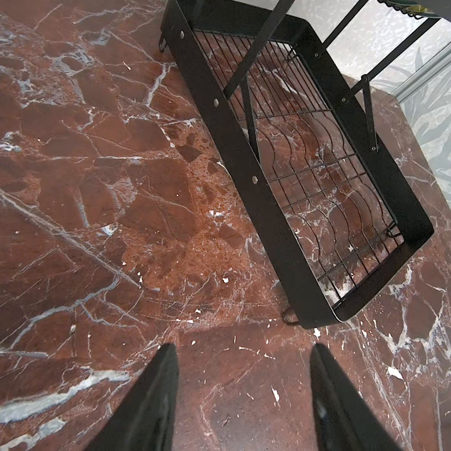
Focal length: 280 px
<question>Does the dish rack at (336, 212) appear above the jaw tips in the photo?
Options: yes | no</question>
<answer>yes</answer>
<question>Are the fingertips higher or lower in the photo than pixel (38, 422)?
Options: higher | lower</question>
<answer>higher</answer>
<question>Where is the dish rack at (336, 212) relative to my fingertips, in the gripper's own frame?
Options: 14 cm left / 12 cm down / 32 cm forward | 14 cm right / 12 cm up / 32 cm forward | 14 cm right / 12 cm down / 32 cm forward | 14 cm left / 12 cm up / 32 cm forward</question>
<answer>14 cm right / 12 cm down / 32 cm forward</answer>
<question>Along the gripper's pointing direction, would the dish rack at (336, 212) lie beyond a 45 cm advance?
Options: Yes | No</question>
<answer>No</answer>
